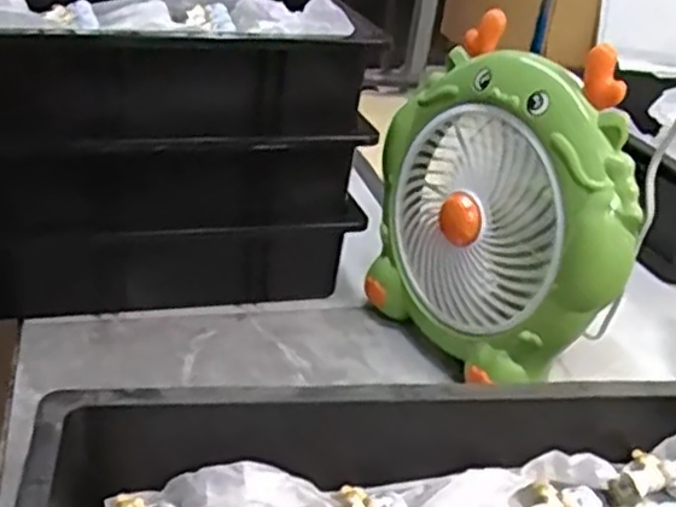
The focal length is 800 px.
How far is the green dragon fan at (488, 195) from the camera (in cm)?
61.9
